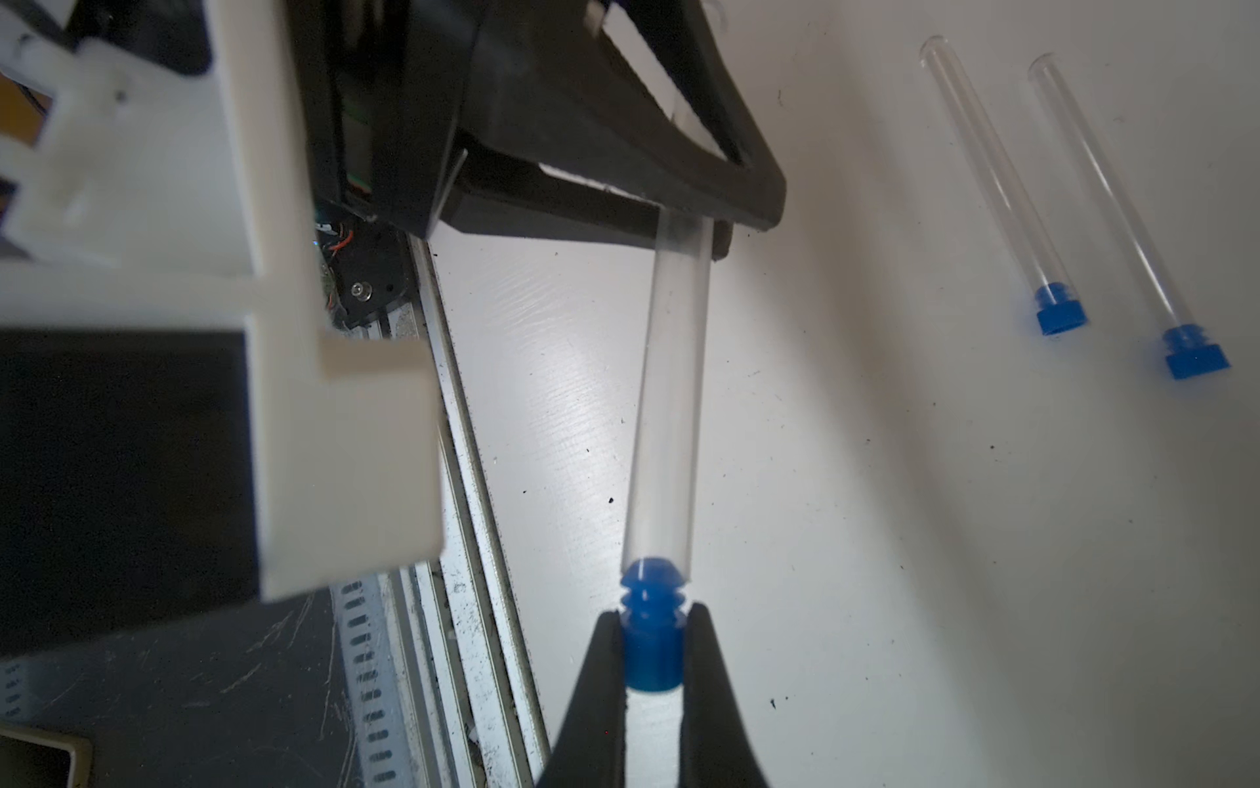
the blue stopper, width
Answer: 0.013 m.
